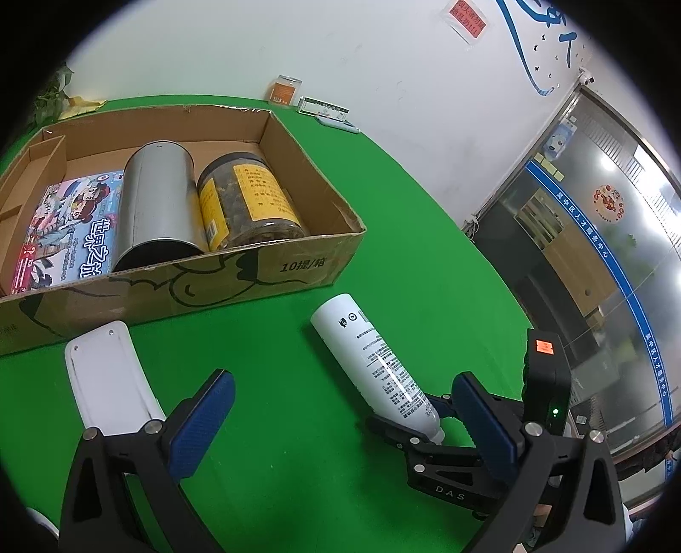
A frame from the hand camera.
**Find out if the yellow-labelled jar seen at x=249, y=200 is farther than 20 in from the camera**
no

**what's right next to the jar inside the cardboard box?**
a grey metal-looking cylinder

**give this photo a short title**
gripper over a green tabletop

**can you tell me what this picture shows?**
a gripper reaches over a green table with a white printed bottle, a white flat object and an open cardboard box of items, with a glass door in the background.

